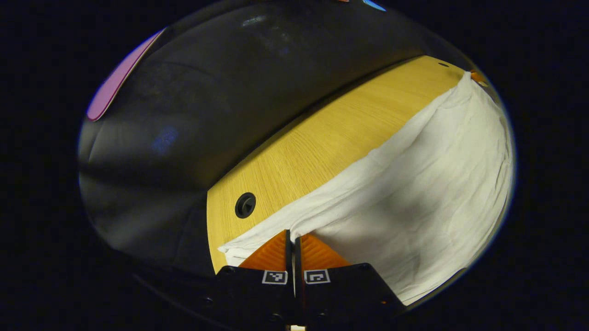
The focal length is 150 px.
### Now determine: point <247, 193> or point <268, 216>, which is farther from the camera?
Point <247, 193> lies farther out.

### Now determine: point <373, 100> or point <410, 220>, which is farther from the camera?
Point <373, 100> lies farther out.

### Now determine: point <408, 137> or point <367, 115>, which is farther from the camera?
Point <367, 115> lies farther out.

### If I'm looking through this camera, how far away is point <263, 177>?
It's roughly 26.5 centimeters from the lens.

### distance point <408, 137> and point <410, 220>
About 11.6 centimeters apart.

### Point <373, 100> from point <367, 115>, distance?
About 5.4 centimeters apart.

